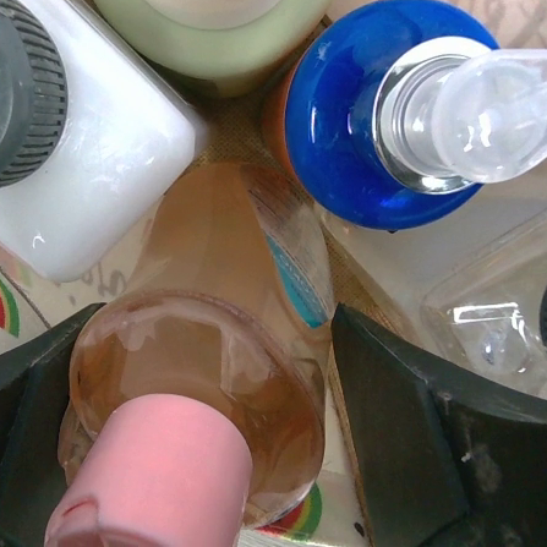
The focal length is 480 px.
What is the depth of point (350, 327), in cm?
13.2
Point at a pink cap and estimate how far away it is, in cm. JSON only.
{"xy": [160, 480], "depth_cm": 6.7}
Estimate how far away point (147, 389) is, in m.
0.09
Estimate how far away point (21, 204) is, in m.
0.09
